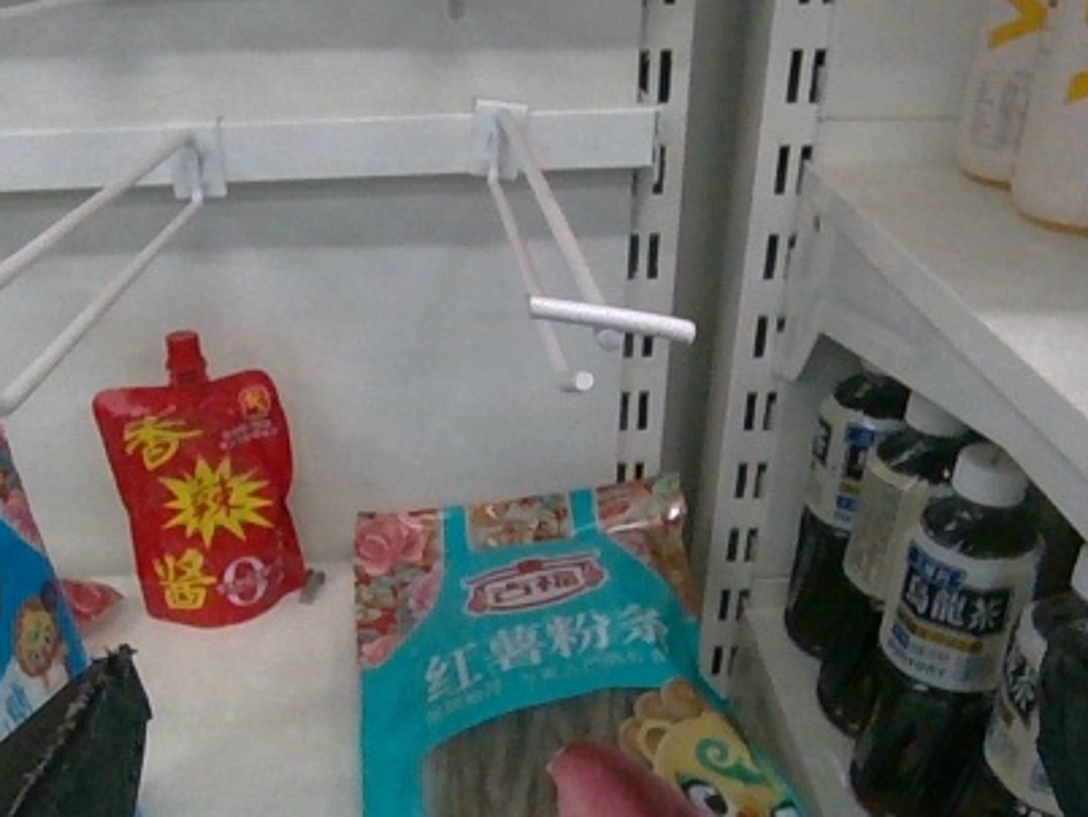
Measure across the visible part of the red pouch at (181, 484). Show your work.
True span ~ 9.4 cm
Edges: (123, 500), (290, 455)
Apparent span = sqrt((290 - 123)**2 + (500 - 455)**2) = 173 px
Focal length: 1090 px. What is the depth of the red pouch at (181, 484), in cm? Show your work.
Distance from the camera = focal length * true span / apparent span = 1090 * 9.4 / 173 = 59.2 cm
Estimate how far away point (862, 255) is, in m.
0.510
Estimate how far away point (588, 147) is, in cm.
55.0
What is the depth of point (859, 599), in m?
0.594
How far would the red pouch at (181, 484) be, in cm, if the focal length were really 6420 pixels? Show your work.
Distance from the camera = focal length * true span / apparent span = 6420 * 9.4 / 173 = 348.8 cm
